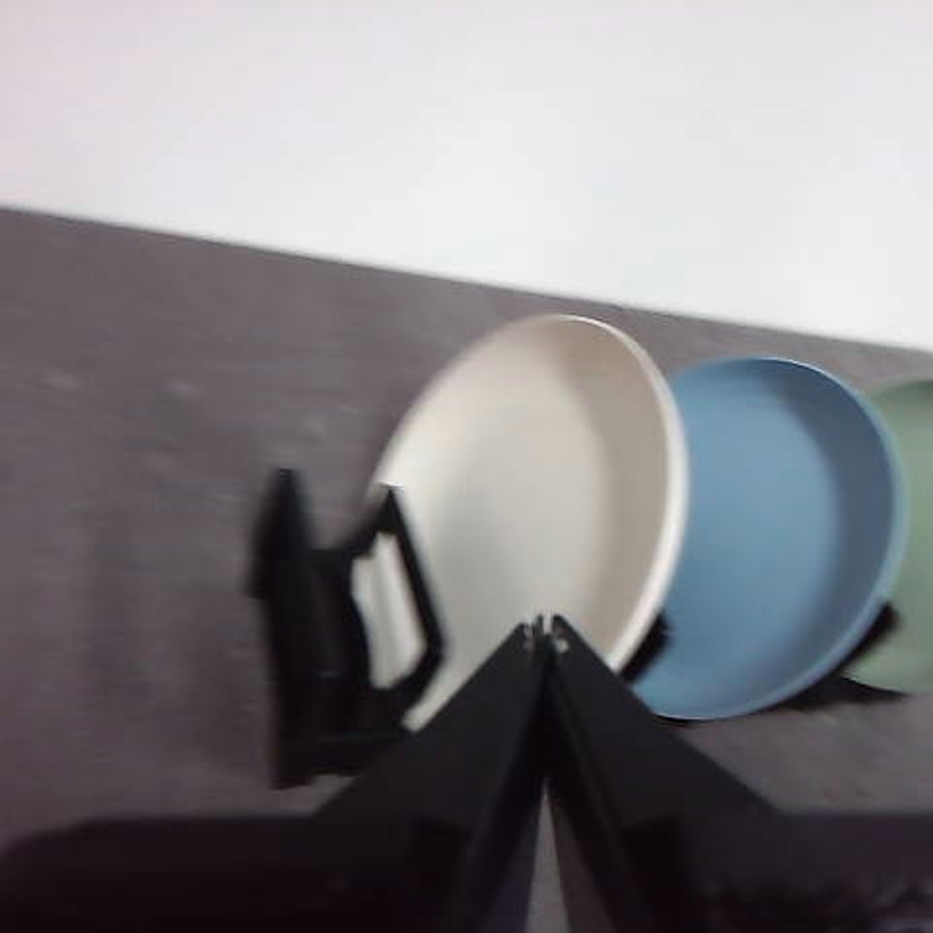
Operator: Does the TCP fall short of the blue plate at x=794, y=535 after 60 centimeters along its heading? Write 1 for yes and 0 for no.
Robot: 0
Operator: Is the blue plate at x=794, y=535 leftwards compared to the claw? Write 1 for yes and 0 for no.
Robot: 0
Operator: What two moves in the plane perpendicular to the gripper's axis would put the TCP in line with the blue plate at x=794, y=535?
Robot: right by 13.0 centimeters and down by 12.1 centimeters
